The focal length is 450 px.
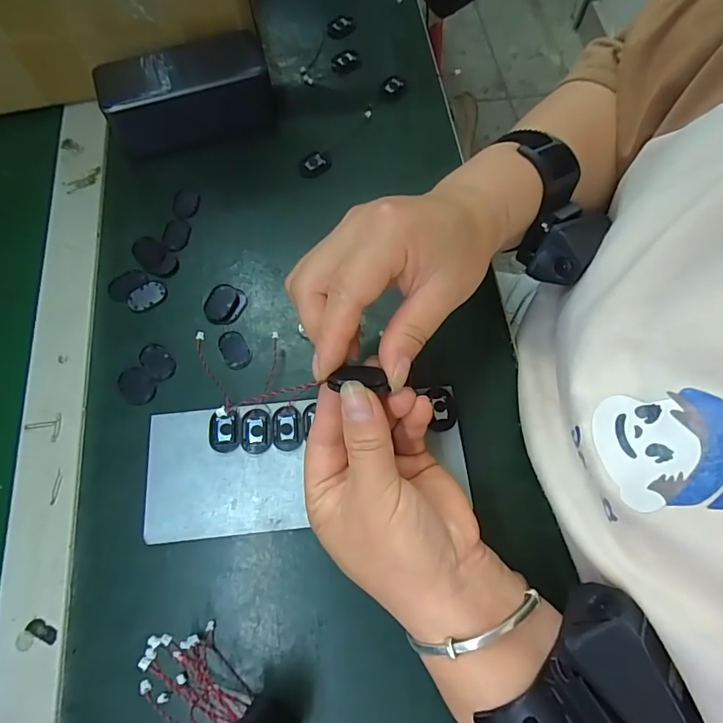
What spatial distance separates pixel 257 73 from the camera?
1.157ft

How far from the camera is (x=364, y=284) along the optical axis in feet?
0.65

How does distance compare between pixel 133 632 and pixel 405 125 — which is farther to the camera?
pixel 405 125

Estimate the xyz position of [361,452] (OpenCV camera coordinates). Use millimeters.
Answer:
(0, 41, 205)

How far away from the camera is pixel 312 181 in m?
0.37

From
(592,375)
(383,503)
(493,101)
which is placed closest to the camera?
(383,503)

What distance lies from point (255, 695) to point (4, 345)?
0.32m

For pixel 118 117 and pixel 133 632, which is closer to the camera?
pixel 133 632

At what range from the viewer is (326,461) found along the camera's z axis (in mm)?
224

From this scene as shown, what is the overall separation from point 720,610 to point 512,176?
0.707 ft

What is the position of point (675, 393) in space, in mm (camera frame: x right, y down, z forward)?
(140, 14, 203)

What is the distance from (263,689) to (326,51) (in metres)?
0.50

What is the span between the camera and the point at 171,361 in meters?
0.32

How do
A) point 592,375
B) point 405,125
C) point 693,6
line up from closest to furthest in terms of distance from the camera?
1. point 592,375
2. point 693,6
3. point 405,125

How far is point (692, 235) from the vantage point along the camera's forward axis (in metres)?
0.20

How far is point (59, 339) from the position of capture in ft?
1.05

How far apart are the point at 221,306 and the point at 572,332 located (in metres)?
0.23

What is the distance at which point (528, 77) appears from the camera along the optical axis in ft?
4.91

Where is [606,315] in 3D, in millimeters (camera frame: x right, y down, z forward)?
(120, -22, 222)

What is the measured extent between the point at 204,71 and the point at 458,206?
0.903ft

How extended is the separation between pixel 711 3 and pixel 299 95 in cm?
29.1

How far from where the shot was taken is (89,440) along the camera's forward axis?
295 millimetres

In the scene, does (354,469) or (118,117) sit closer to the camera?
(354,469)
